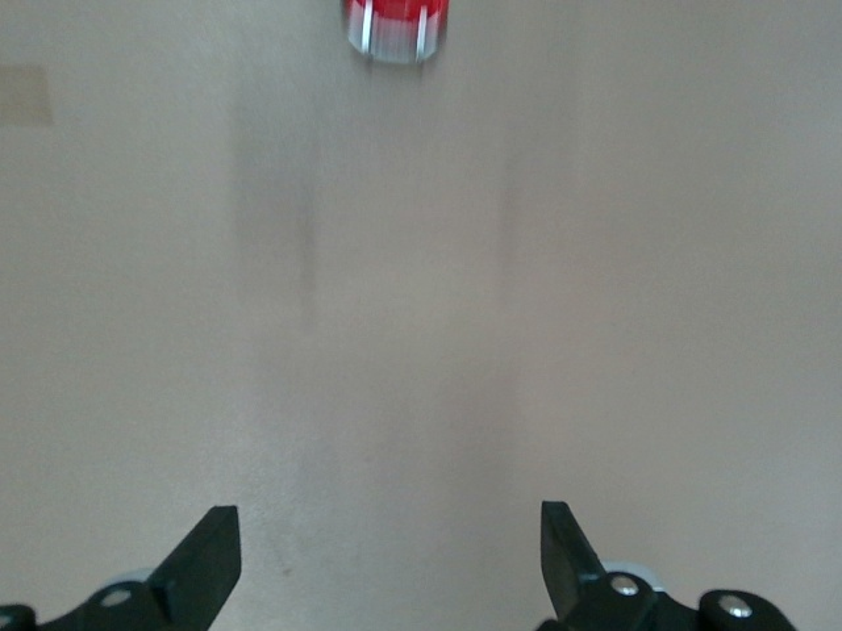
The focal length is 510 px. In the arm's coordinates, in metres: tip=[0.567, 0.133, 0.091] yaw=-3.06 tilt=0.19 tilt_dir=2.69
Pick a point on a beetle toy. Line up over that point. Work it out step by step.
Beetle toy: at (396, 30)
Where the gripper would land: (374, 415)
Offset right in the image ≈ 0.015 m
Offset up in the image ≈ 0.176 m
Image right, in the arm's axes = (cos(yaw), sin(yaw)) = (cos(-3.06), sin(-3.06)) = (-0.997, -0.082)
Image up, in the arm's axes = (-sin(yaw), cos(yaw)) = (0.082, -0.997)
Move = offset right × image right + offset up × image up = 0.015 × (-0.997, -0.082) + 0.176 × (0.082, -0.997) = (-0.001, -0.177) m
Target = tip + move = (0.567, 0.133) + (-0.001, -0.177) = (0.566, -0.044) m
Length of the move = √((-0.001)² + (-0.177)²) = 0.177 m
Lined up to begin with (within 0.02 m)? 0.177 ≥ 0.02, so no
